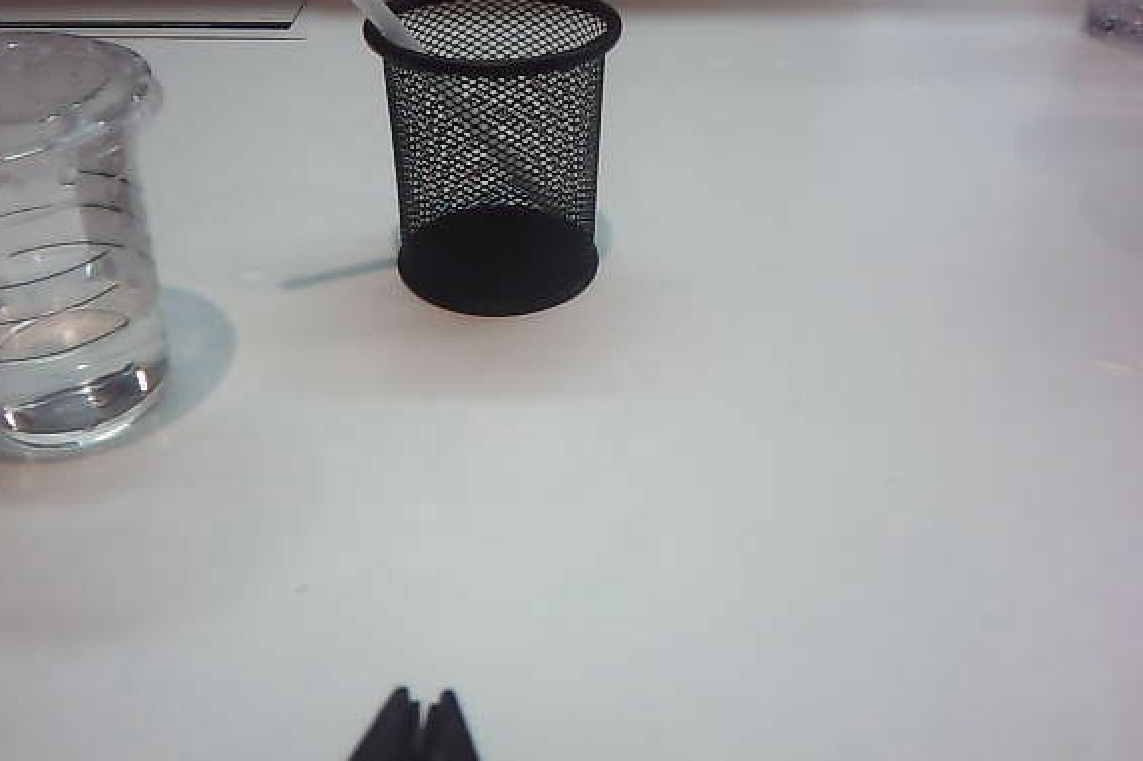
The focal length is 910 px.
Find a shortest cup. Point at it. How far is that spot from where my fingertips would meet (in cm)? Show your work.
Where the fingertips would meet: pixel (426, 728), depth ~ 9.6 cm
Shortest cup: pixel (21, 225), depth ~ 24.3 cm
Forward = object depth - fingertip depth = 24.3 - 9.6 = 14.7 cm
Right of the fingertips ~ -12.1 cm
Down from the fingertips ~ -7.6 cm
Straight-line distance = sqrt(forward**2 + right**2 + down**2) = sqrt(14.7**2 + (-12.1)**2 + (-7.6)**2) = 20.5 cm
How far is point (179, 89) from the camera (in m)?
0.534
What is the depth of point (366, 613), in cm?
24.6
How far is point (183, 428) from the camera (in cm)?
30.4
